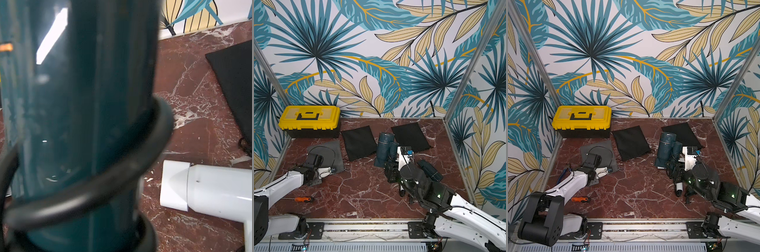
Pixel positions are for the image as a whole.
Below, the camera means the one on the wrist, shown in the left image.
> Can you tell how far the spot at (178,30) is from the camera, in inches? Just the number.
24.5
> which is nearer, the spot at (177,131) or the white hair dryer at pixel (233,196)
white hair dryer at pixel (233,196)
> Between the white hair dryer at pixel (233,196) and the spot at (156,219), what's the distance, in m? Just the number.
0.121
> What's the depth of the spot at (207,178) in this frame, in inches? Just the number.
12.1
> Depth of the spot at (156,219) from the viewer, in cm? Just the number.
35.3
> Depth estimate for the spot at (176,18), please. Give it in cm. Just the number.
59.7
